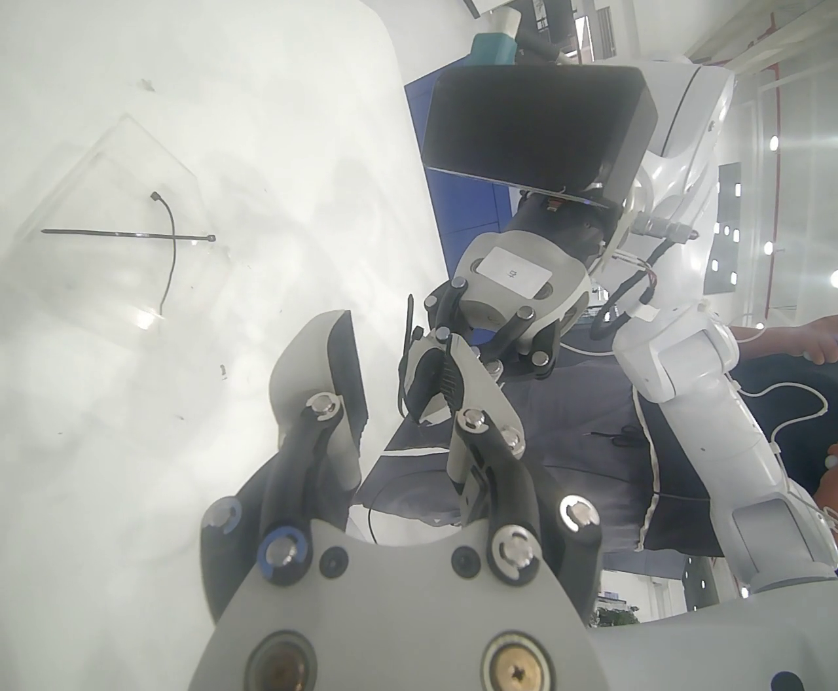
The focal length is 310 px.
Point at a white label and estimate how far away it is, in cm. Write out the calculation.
Location: (505, 267)
Opposite edges: (484, 258), (542, 287)
Span in the image = √((542 - 484)² + (287 - 258)²) = 65 px
Actual span ≈ 3.8 cm
Distance = focal length × actual span / span in the image = 310 × 3.8 / 65 = 18.1 cm
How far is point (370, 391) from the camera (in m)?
0.408
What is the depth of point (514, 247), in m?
0.182
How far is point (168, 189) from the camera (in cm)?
21.3
